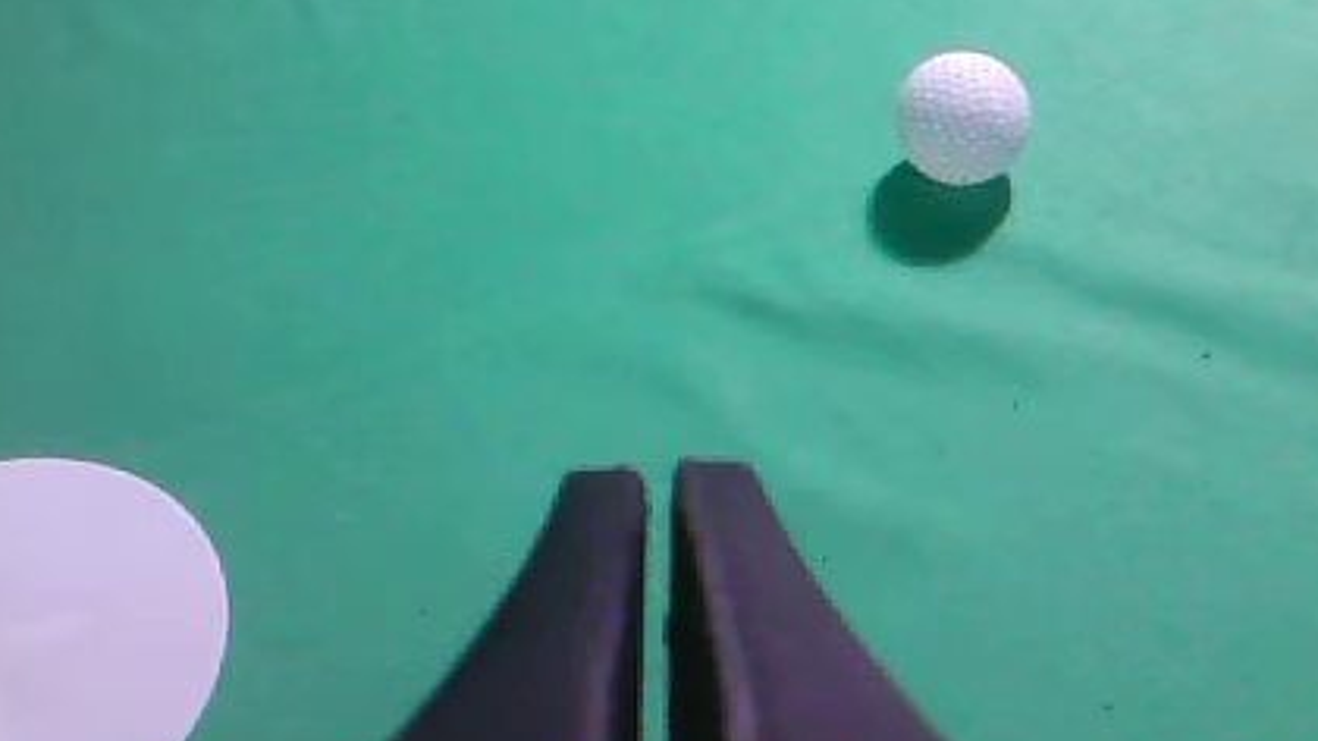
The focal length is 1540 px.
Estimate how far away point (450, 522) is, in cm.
40.2
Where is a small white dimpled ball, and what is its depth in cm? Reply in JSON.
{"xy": [968, 117], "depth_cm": 44.9}
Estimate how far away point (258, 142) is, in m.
0.532
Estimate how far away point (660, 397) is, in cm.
42.4
